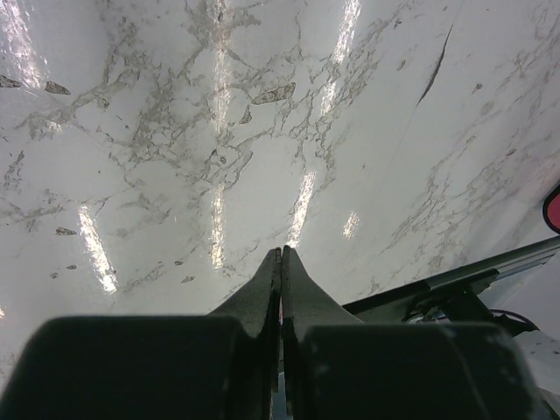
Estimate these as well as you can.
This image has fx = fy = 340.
distance camera to the point at (3,342): 25cm
depth to the point at (318,314): 8cm
the point at (52,241) camera depth: 20cm
z offset the point at (402,283) from the point at (76,290): 24cm
depth at the point at (475,282): 60cm
the point at (225,287) distance to camera: 31cm
